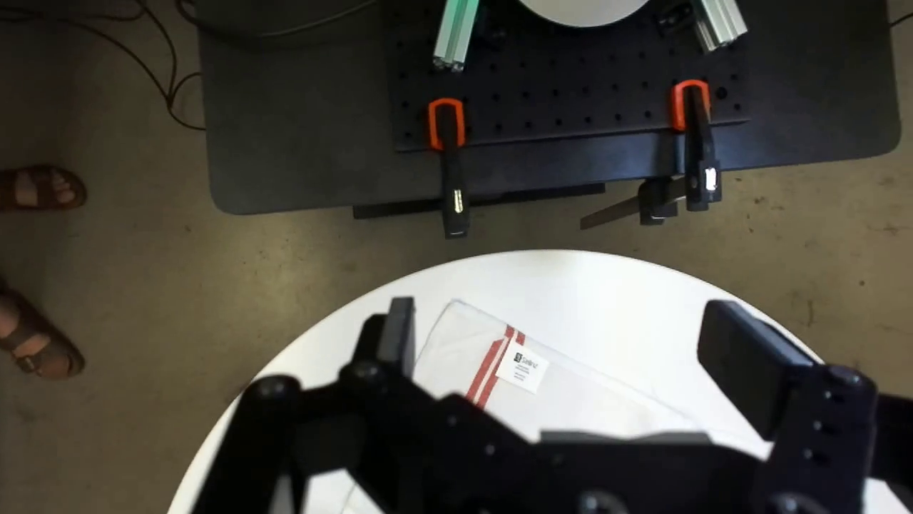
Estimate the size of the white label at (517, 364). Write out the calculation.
Real size ≈ 5.2 cm
Endpoints: (502, 357), (543, 376)
Size in the image = √((543 − 502)² + (376 − 357)²) = 45 px
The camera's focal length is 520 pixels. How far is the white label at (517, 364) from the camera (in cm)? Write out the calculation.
Distance from the camera = focal length × real size ÷ size in the image = 520 × 5.2 ÷ 45 = 60.1 cm
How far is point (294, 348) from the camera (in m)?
0.60
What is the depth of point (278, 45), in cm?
46.1
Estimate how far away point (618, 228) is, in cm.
136.9
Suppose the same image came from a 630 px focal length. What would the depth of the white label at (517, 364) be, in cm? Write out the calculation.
Distance from the camera = focal length × real size ÷ size in the image = 630 × 5.2 ÷ 45 = 72.8 cm
